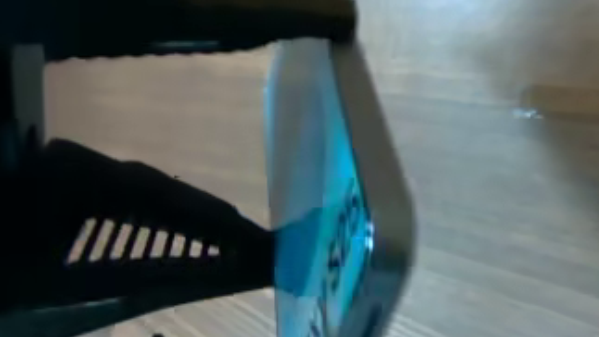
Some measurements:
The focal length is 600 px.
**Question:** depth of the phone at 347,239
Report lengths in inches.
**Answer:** 3.6

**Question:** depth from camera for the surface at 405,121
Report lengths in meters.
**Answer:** 0.312

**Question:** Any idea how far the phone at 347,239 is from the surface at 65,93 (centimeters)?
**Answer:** 57.0

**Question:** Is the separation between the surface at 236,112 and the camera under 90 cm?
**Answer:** yes

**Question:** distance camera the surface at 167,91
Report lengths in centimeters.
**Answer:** 47.7

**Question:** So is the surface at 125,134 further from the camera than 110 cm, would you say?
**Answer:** no

